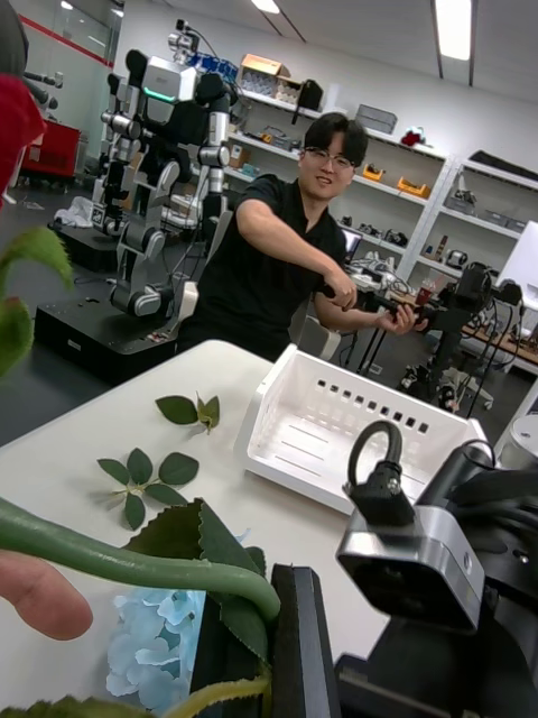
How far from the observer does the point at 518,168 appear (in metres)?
4.731

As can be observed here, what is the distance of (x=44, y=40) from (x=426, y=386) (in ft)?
20.854

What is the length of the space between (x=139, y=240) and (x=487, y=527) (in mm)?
2182

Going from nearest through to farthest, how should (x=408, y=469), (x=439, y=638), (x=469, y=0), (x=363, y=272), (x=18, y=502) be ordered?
1. (x=439, y=638)
2. (x=18, y=502)
3. (x=408, y=469)
4. (x=363, y=272)
5. (x=469, y=0)

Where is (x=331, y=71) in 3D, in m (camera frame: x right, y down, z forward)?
(0.816, -3.641, 5.496)

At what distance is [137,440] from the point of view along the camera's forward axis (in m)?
0.612

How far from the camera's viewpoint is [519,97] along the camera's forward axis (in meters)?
4.776

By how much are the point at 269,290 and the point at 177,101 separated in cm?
112.8

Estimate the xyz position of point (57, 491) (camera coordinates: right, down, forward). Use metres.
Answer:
(-0.232, 0.147, 0.485)

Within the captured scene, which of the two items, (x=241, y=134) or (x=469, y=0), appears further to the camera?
(x=241, y=134)

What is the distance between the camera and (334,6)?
4.487 metres

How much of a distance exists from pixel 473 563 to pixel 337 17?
5904 mm

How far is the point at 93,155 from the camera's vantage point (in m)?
6.441

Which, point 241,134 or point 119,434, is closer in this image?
point 119,434

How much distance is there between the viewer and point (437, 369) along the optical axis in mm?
1008

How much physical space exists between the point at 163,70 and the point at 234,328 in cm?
130.6

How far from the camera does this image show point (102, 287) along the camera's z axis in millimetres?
3108

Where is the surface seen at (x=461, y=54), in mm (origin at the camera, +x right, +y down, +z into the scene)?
(1935, -3036, 4321)

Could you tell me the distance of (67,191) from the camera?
6.003 metres

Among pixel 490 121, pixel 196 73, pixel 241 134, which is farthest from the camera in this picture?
pixel 241 134

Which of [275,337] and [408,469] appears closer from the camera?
[408,469]

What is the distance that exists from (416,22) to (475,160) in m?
1.515

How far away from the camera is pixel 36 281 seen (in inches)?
118.33
